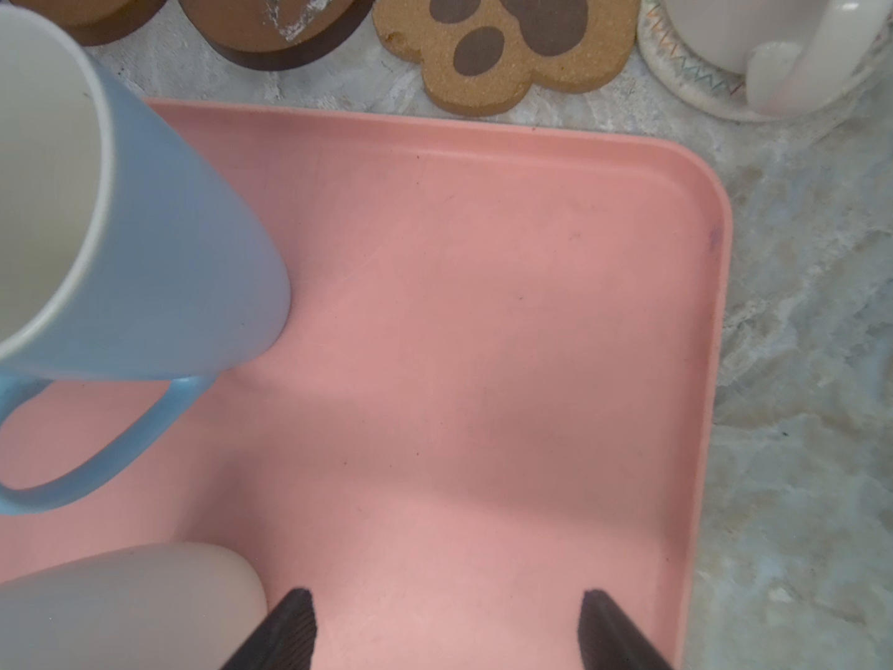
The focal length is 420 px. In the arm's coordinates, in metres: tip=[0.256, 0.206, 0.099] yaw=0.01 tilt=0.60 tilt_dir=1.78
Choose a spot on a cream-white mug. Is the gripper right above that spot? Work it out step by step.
Cream-white mug: at (771, 40)
Where the gripper would land: (480, 527)
Gap right in the image ≈ 0.108 m
Gap up in the image ≈ 0.170 m
Image right, in the arm's axes = (cos(yaw), sin(yaw)) = (cos(0.01), sin(0.01)) = (1.000, 0.010)
Image up, in the arm's axes = (-sin(yaw), cos(yaw)) = (-0.010, 1.000)
Move = gap right × image right + gap up × image up = 0.108 × (1.000, 0.010) + 0.170 × (-0.010, 1.000) = (0.106, 0.171) m
Goal = tip + move = (0.256, 0.206) + (0.106, 0.171) = (0.362, 0.377) m
Distance to move = √(0.106² + 0.171²) = 0.201 m
Lined up (within 0.02 m)? 0.201 ≥ 0.02, so no
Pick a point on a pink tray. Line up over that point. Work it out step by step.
Pink tray: at (450, 460)
Where the gripper would land: (480, 527)
Gap right in the image ≈ -0.013 m
Gap up in the image ≈ 0.026 m
Image right, in the arm's axes = (cos(yaw), sin(yaw)) = (cos(0.01), sin(0.01)) = (1.000, 0.010)
Image up, in the arm's axes = (-sin(yaw), cos(yaw)) = (-0.010, 1.000)
Move = gap right × image right + gap up × image up = -0.013 × (1.000, 0.010) + 0.026 × (-0.010, 1.000) = (-0.013, 0.026) m
Goal = tip + move = (0.256, 0.206) + (-0.013, 0.026) = (0.243, 0.232) m
Distance to move = √((-0.013)² + 0.026²) = 0.029 m
Lined up already (within 0.02 m)? 0.029 ≥ 0.02, so no
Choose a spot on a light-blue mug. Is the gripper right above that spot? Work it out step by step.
Light-blue mug: at (164, 287)
Where the gripper would land: (480, 527)
Gap right in the image ≈ -0.081 m
Gap up in the image ≈ 0.074 m
Image right, in the arm's axes = (cos(yaw), sin(yaw)) = (cos(0.01), sin(0.01)) = (1.000, 0.010)
Image up, in the arm's axes = (-sin(yaw), cos(yaw)) = (-0.010, 1.000)
Move = gap right × image right + gap up × image up = -0.081 × (1.000, 0.010) + 0.074 × (-0.010, 1.000) = (-0.082, 0.073) m
Goal = tip + move = (0.256, 0.206) + (-0.082, 0.073) = (0.174, 0.279) m
Distance to move = √((-0.082)² + 0.073²) = 0.110 m
Lined up (within 0.02 m)? 0.110 ≥ 0.02, so no
